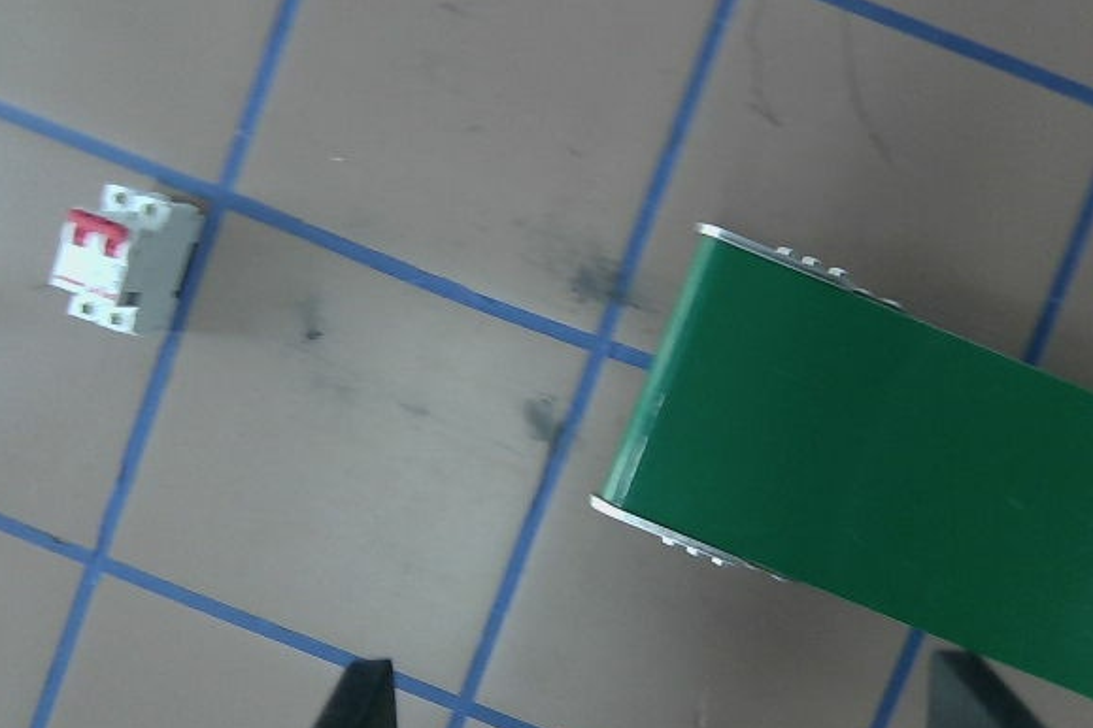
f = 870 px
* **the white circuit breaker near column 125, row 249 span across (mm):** 70
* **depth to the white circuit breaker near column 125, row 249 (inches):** 18.1
